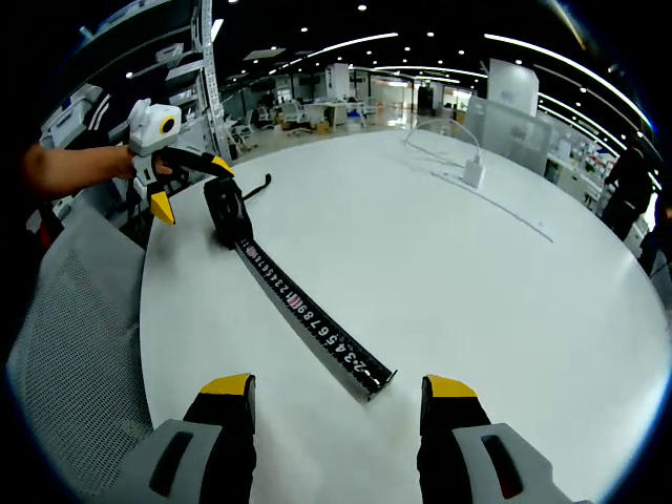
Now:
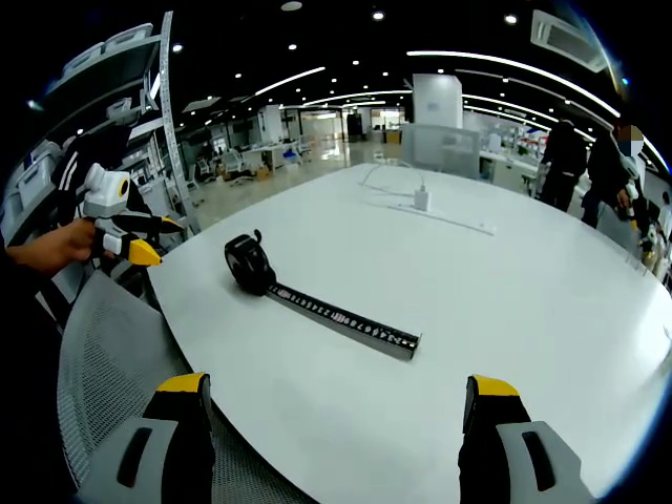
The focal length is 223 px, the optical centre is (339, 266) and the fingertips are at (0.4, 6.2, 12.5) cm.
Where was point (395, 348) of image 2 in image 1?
[349, 376]
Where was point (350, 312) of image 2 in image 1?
[310, 298]
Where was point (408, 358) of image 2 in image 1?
[366, 398]
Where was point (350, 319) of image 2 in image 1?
[307, 308]
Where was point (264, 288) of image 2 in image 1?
[234, 240]
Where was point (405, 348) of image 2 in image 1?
[364, 383]
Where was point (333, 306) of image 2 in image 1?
[294, 283]
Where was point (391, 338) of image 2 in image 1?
[350, 358]
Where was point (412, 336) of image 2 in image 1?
[383, 368]
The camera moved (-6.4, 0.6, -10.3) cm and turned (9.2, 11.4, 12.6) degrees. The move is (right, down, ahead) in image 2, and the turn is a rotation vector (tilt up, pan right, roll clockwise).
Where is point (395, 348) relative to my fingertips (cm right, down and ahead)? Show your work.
In image 1: (349, 376)
Lens distortion: small
With the camera's turn undone = (349, 376) rotated by (-9.2, -11.4, -12.6) degrees = (334, 424)
Shift in y = 424 − 348 = 76 px
Pixels from centre = 424 − 266 = 158 px
Depth = (focal length × move down − pixels from centre × move ahead) / shift = (223 × 0.6 − 158 × (-10.3)) / 76 = (133.8 − (-1627.4)) / 76 = 1761.2 / 76 = 23.2 cm
Right of the camera ≈ 6.3 cm
Down from the camera ≈ 9.1 cm
Offset = (right, down, depth) − fingertips = (6.3, 9.1, 23.2) − (0.4, 6.2, 12.5) = (5.9, 2.9, 10.7) cm
Between the fingers? no
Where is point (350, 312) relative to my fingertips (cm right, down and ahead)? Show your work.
In image 1: (310, 298)
Lens distortion: small
With the camera's turn undone = (310, 298) rotated by (-9.2, -11.4, -12.6) degrees = (274, 349)
Shift in x = 274 − 350 = -76 px
Pixels from centre = 274 − 339 = -65 px
Depth = (focal length × move right − pixels from centre × move ahead) / shift = (223 × (-6.4) − (-65) × (-10.3)) / (-76) = (-1427.2 − 669.5) / (-76) = -2096.7 / (-76) = 27.6 cm
Right of the camera = (x − centre x) × depth / focal length = (350 − 339) × 27.6 / 223 = 1.4 cm
Down from the camera = (y − centre y) × depth / focal length = (312 − 266) × 27.6 / 223 = 5.7 cm
Offset = (right, down, depth) − fingertips = (1.4, 5.7, 27.6) − (0.4, 6.2, 12.5) = (1.0, -0.5, 15.1) cm
Between the fingers? no
